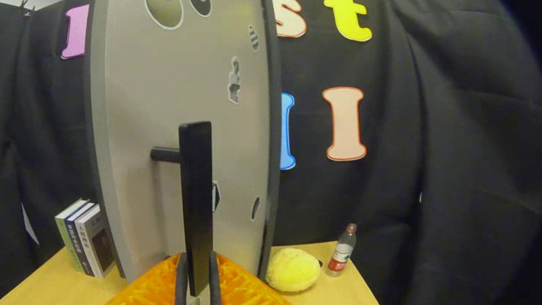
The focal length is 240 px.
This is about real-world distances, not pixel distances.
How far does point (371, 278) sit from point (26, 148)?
5.515ft

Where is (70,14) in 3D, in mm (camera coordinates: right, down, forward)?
(-762, -699, 580)

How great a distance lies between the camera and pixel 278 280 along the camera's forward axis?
1.980ft

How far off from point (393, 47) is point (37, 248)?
1.860 meters

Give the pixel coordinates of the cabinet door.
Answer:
[176, 106]

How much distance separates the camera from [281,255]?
2.155 feet

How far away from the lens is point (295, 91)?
78.0cm

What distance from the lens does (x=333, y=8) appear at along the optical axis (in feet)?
2.392

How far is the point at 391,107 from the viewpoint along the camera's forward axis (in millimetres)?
793

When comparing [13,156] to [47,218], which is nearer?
[13,156]

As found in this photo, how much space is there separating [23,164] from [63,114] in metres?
0.340

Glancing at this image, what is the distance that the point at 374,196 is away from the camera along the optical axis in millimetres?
861

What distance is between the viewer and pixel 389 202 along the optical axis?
2.805 ft

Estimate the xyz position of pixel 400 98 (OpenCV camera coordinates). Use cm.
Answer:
(49.3, -22.2, 78.4)

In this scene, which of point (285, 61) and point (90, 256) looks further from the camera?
point (285, 61)

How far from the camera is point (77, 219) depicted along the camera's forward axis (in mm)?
495

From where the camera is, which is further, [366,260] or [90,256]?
[366,260]

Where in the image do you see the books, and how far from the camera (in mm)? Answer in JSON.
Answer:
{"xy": [86, 247], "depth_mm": 510}

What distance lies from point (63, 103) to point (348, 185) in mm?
1143
